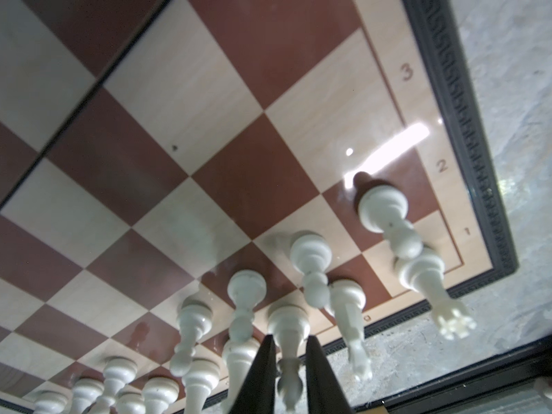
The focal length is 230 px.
Prompt: Determine whether the white rook located at column 425, row 282 is located at a distance greater than 0.04 meters from the camera. True or false?
Response: True

Prompt: What is the distance between the camera and pixel column 405, row 299? In m, please. Number only.
Response: 0.102

Prompt: am i right that pixel column 316, row 395 is further from camera than pixel column 362, row 396
True or false?
Response: False

Prompt: Between pixel column 300, row 98 and pixel column 486, row 397, which is at greater depth?
Response: pixel column 486, row 397

Prompt: How far into the scene is pixel column 454, row 144, counting from the camera? In m, please. Number only.
Response: 0.070

Prompt: Is pixel column 461, row 205 at less than 0.2 meters from the camera? True or false?
Response: True

